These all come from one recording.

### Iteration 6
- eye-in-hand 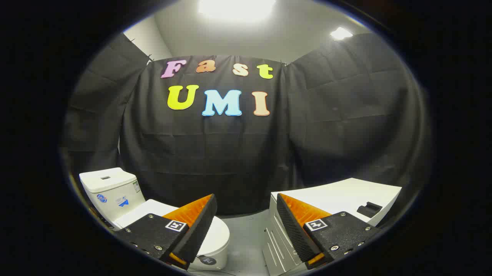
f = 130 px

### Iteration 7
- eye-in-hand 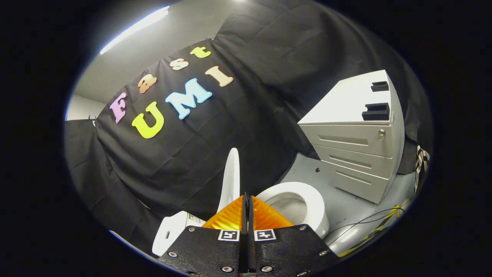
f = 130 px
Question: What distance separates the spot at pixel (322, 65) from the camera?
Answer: about 62.6 cm

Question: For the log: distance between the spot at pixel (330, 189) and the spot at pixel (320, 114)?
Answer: about 63.8 cm

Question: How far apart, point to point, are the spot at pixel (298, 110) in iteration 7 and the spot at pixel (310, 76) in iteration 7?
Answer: about 39.5 cm

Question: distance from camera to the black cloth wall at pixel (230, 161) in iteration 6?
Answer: about 108.4 cm

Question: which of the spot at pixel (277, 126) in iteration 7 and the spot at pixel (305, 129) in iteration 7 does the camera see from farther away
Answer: the spot at pixel (277, 126) in iteration 7

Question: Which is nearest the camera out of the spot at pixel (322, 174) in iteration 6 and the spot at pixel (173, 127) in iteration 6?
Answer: the spot at pixel (322, 174) in iteration 6

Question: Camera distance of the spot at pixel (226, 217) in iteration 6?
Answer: about 102.4 cm

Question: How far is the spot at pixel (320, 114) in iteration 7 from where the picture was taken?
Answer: about 41.4 cm

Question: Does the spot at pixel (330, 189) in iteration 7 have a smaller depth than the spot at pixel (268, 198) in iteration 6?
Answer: yes

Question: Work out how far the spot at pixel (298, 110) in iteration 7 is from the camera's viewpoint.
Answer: about 107.3 cm

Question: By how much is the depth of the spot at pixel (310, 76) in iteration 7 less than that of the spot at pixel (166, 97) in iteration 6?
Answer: 20.1 cm

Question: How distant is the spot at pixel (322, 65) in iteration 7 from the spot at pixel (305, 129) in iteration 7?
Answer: about 65.3 cm

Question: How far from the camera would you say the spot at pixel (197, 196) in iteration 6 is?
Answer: about 97.9 cm

